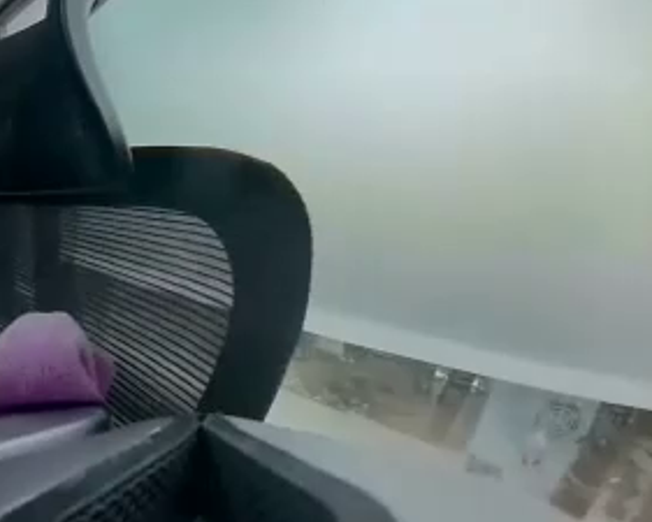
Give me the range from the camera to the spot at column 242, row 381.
171 mm
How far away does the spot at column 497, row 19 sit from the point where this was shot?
484 mm
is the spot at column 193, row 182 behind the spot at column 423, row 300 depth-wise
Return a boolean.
false
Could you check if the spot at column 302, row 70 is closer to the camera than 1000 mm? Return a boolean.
true
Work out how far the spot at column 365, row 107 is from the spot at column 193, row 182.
483 mm
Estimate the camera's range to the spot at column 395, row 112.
566 mm
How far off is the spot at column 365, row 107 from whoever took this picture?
581 mm
